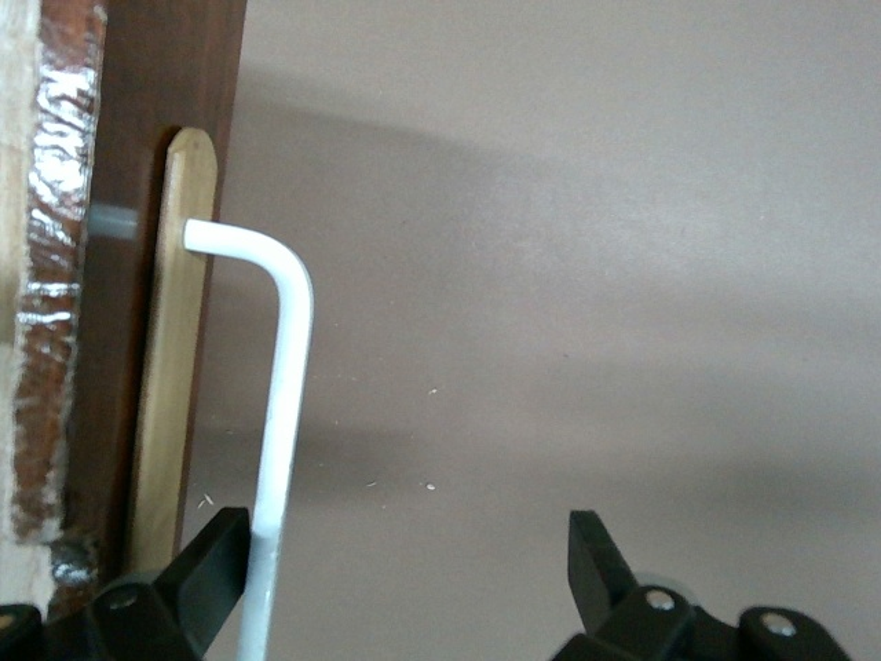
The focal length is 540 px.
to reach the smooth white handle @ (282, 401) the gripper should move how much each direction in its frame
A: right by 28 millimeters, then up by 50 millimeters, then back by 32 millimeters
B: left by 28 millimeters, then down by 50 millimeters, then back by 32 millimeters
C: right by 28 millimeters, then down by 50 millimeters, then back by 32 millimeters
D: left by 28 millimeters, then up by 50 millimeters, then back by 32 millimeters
D: left by 28 millimeters, then up by 50 millimeters, then back by 32 millimeters
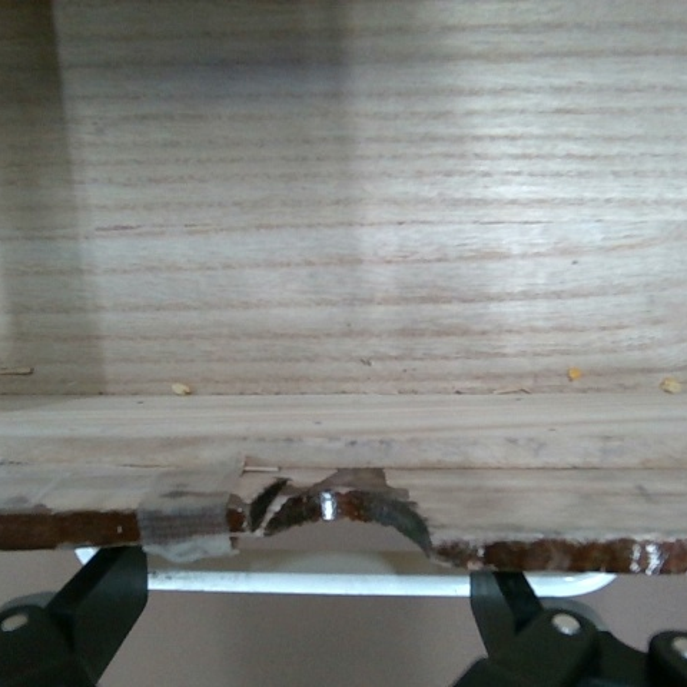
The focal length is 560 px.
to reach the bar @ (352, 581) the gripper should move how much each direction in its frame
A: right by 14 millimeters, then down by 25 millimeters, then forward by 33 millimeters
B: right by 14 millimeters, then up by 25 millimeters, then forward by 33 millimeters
A: right by 14 millimeters, then down by 25 millimeters, then forward by 33 millimeters
